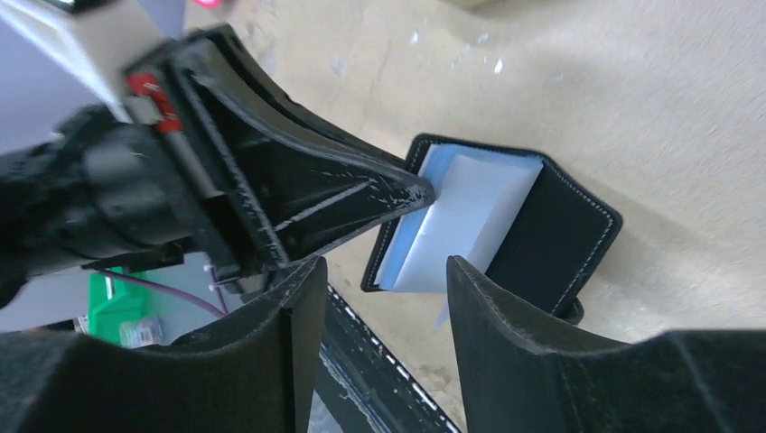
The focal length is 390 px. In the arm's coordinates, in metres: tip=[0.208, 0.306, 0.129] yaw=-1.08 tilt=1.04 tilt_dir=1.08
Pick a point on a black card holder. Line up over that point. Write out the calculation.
Black card holder: at (567, 225)
Where the gripper would land: (516, 236)
Gap right in the picture: about 0.028 m
Gap up in the picture: about 0.008 m
Picture right, in the arm's axes = (cos(yaw), sin(yaw)) = (cos(-1.08), sin(-1.08)) = (0.471, -0.882)
Picture up, in the arm's axes = (-sin(yaw), cos(yaw)) = (0.882, 0.471)
Move = gap right * picture right + gap up * picture up = 0.028 * (0.471, -0.882) + 0.008 * (0.882, 0.471) = (0.020, -0.021) m
Target = tip + move = (0.208, 0.306) + (0.020, -0.021) = (0.228, 0.285) m
Length of the move = sqrt(0.020^2 + (-0.021)^2) = 0.029 m
Already lined up (within 0.02 m)? 0.029 >= 0.02, so no
